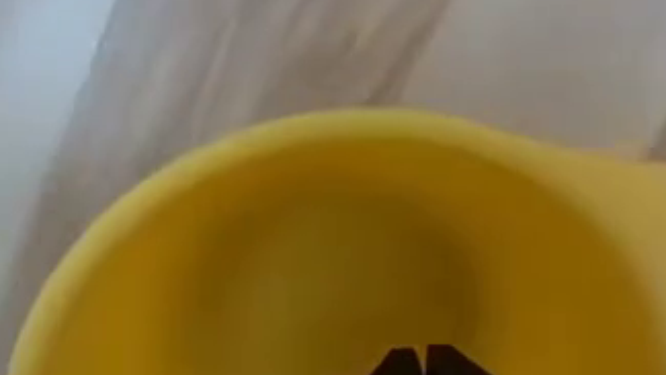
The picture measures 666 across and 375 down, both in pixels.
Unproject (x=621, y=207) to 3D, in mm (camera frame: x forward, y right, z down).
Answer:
(111, 49, 3)

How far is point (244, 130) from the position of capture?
0.356 feet

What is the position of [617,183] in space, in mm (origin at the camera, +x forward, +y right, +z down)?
(111, 48, -1)

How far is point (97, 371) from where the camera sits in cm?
10.9

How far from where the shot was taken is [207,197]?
10.4 cm

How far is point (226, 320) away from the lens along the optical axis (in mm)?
112

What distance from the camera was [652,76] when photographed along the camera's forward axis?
113mm

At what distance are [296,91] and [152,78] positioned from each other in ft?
0.073

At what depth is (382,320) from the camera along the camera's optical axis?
0.376 feet

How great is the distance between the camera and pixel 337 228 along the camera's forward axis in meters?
0.111

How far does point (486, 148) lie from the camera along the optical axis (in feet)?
0.338

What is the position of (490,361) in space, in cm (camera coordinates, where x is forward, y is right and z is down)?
(11.8, 2.9, 3.2)

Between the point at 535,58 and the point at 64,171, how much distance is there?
0.078 meters

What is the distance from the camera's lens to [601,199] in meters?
0.110

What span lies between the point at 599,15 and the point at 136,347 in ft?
0.310

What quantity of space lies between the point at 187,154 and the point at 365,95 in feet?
0.099

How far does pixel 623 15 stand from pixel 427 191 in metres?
0.044
